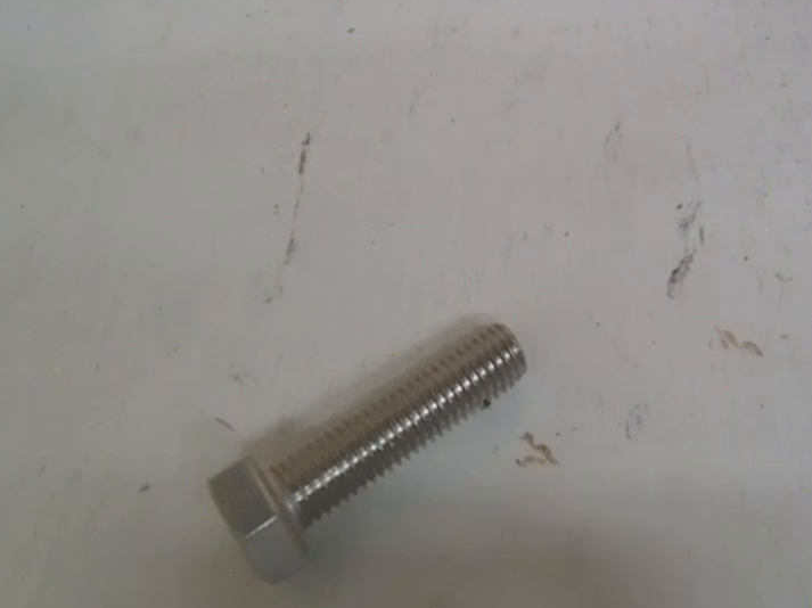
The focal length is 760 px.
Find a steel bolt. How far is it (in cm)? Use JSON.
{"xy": [366, 453], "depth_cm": 14.7}
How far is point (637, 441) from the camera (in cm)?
16.1
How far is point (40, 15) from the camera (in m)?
0.227
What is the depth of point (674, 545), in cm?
15.2
